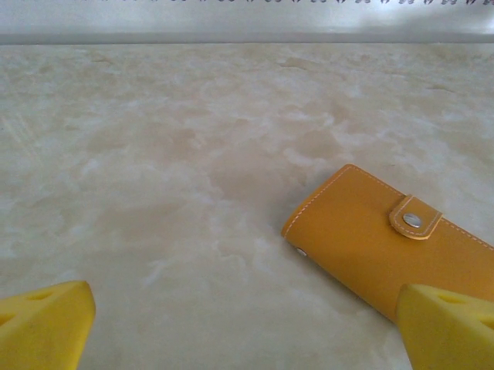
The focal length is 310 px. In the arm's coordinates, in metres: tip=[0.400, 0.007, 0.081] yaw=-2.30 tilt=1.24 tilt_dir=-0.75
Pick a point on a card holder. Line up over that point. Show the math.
Card holder: pixel (380, 239)
Where the gripper would land: (236, 361)
Error right in the picture ~ 0.074 m
Error up in the picture ~ 0.053 m
Picture right, in the arm's axes = (cos(yaw), sin(yaw)) = (cos(-2.30), sin(-2.30)) = (-0.666, -0.746)
Picture up, in the arm's axes = (-sin(yaw), cos(yaw)) = (0.746, -0.666)
Move = error right * picture right + error up * picture up = 0.074 * (-0.666, -0.746) + 0.053 * (0.746, -0.666) = (-0.010, -0.091) m
New position = tip + move = (0.400, 0.007) + (-0.010, -0.091) = (0.390, -0.084) m
Distance to move = sqrt((-0.010)**2 + (-0.091)**2) = 0.092 m
Lined up already (within 0.02 m)? 0.092 >= 0.02, so no
